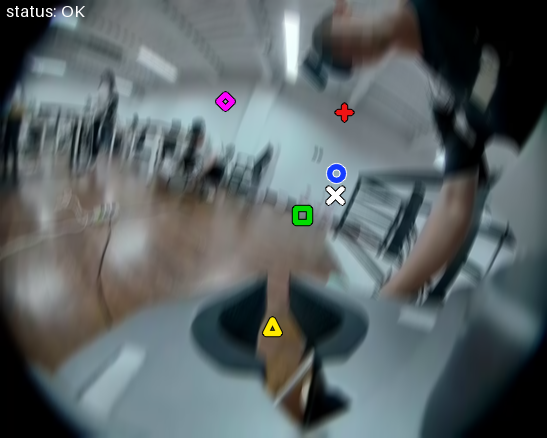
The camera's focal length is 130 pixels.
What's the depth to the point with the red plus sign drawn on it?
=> Maybe 2.30 meters.
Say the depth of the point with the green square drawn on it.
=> It's roughly 2.72 meters from the lens.
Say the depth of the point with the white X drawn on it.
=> Approximately 2.83 meters.
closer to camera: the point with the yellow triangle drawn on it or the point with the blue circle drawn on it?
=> It's the point with the yellow triangle drawn on it.
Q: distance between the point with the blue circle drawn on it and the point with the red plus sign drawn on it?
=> About 1.49 meters apart.
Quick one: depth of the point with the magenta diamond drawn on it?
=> Roughly 2.59 meters from the viewpoint.
